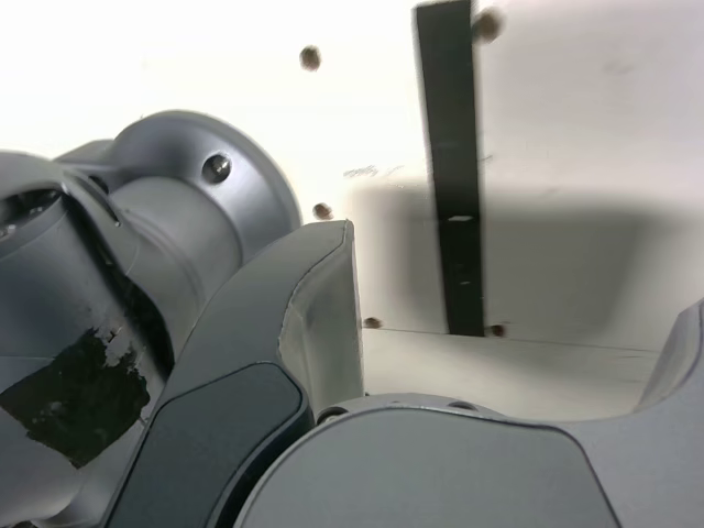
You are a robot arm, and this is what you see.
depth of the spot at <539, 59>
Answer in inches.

5.5in

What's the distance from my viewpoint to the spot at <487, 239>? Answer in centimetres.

18.4cm

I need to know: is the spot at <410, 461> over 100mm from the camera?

no

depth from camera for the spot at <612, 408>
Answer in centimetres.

21.9cm

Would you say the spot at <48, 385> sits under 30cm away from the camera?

yes

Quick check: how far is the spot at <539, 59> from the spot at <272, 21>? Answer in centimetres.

9.6cm

